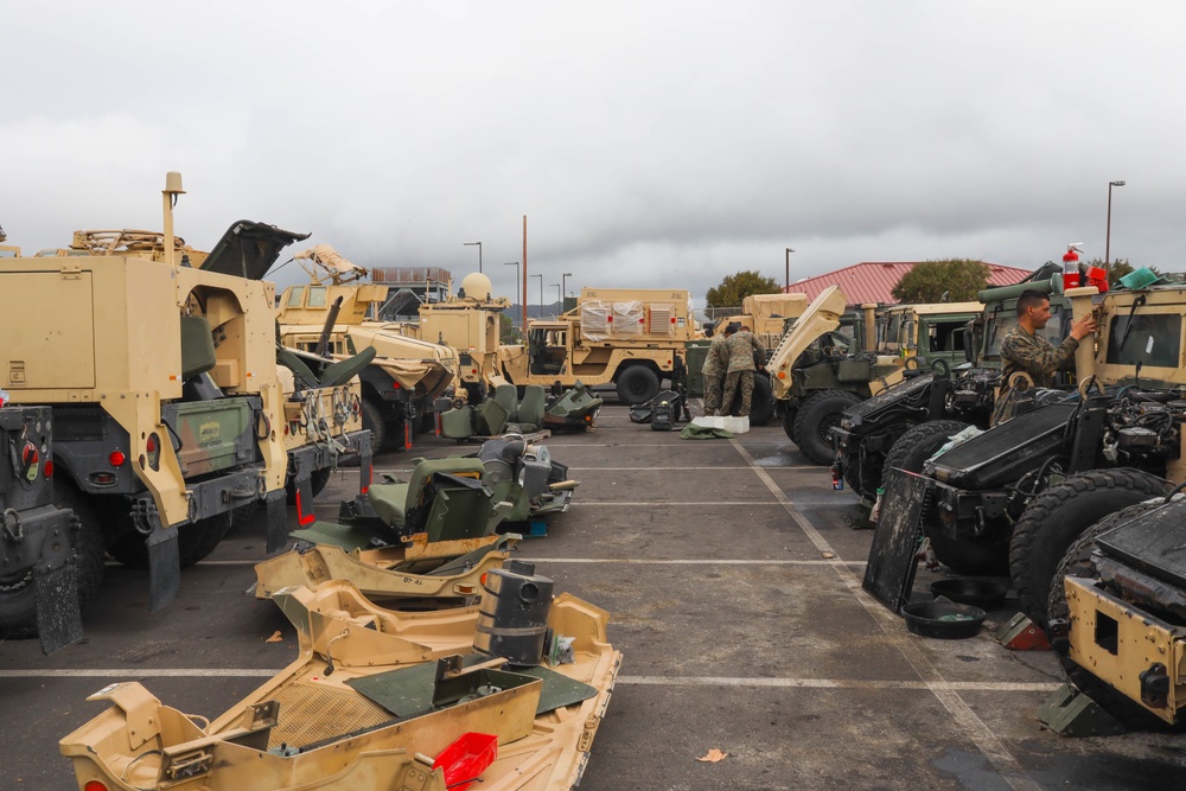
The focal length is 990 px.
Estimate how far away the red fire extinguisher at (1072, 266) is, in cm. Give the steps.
Edges: (1071, 243), (1071, 289)
True size: about 34.5 cm
Size in pixels = 289 - 243 = 46 px
Distance = focal length * true size / size in pixels = 990 * 34.5 / 46 = 742.5 cm
